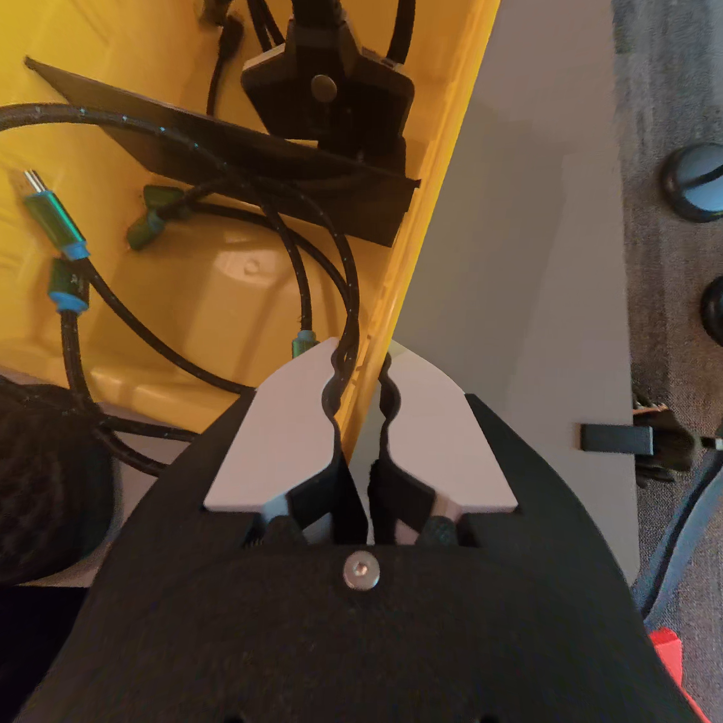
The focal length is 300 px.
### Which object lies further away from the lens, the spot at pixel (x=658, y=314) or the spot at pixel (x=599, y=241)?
The spot at pixel (x=658, y=314)

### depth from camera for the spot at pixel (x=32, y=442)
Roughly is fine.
Approximately 19 centimeters

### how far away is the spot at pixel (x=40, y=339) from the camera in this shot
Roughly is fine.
Approximately 17 centimeters

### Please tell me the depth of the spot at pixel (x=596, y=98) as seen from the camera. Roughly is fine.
Approximately 22 centimeters

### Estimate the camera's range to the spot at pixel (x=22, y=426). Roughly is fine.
Approximately 19 centimeters

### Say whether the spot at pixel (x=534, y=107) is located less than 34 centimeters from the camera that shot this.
Yes

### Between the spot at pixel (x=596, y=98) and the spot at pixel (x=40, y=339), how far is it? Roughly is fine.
Approximately 40 centimeters

